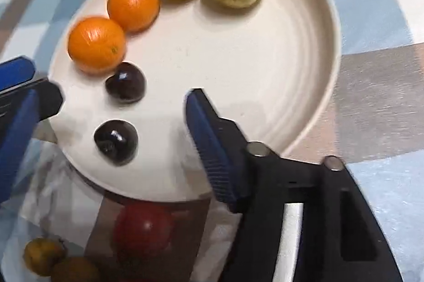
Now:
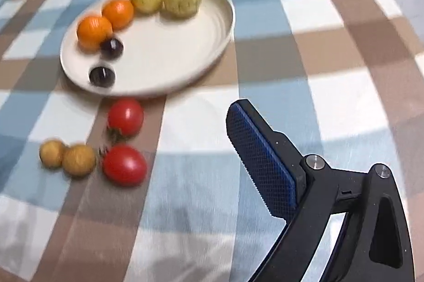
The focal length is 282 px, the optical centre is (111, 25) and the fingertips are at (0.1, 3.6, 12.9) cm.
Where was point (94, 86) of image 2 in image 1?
[105, 161]
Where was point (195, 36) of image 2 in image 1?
[264, 49]
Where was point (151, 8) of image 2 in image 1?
out of view
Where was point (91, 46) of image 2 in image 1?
[93, 68]
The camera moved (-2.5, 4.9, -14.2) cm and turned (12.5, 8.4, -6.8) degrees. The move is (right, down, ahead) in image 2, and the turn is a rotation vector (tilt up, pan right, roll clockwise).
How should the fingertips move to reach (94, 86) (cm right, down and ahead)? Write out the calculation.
Same point in image 1: (105, 161)
Lens distortion: noticeable, but triangulation still works here
With the camera's turn undone = (105, 161) rotated by (-12.5, -8.4, 6.8) degrees = (36, 246)
Shift in y = 246 − 86 = 160 px
Pixels from centre = 246 − 25 = 221 px
Depth = (focal length × move down − pixels from centre × move ahead) / shift = (282 × 4.9 − 221 × (-14.2)) / 160 = (1381.8 − (-3138.2)) / 160 = 4520 / 160 = 28.2 cm
Right of the camera ≈ -1.7 cm
Down from the camera ≈ 6.3 cm
Offset = (right, down, depth) − fingertips = (-1.7, 6.3, 28.2) − (0.1, 3.6, 12.9) = (-1.8, 2.7, 15.3) cm
Between the fingers? no
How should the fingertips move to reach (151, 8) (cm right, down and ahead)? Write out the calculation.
Same point in image 1: out of view, so can't triangulate
Estimated depth ≈ 35.5 cm
Right of the camera ≈ 5.2 cm
Down from the camera ≈ -2.2 cm
Offset = (right, down, depth) − fingertips = (5.2, -2.2, 35.5) − (0.1, 3.6, 12.9) = (5.1, -5.8, 22.6) cm
Between the fingers? no
